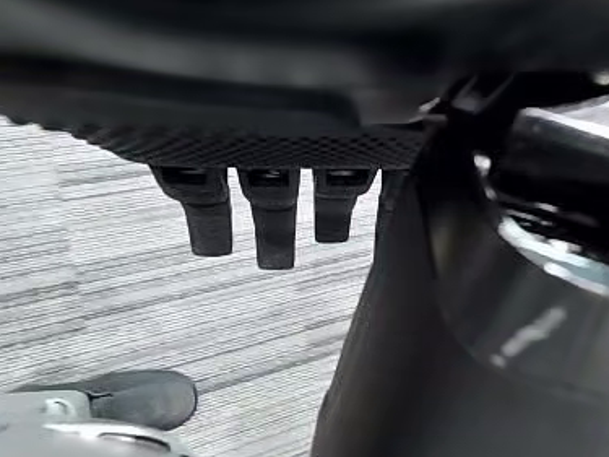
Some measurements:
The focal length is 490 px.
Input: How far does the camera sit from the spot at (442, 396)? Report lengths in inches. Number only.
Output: 2.7
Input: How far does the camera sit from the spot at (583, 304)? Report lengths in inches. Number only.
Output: 2.4
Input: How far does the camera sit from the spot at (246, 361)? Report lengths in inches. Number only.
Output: 22.3
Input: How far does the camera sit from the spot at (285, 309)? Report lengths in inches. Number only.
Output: 22.6
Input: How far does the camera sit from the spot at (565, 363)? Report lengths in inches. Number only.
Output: 2.5
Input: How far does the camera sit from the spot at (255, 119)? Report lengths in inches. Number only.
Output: 2.7
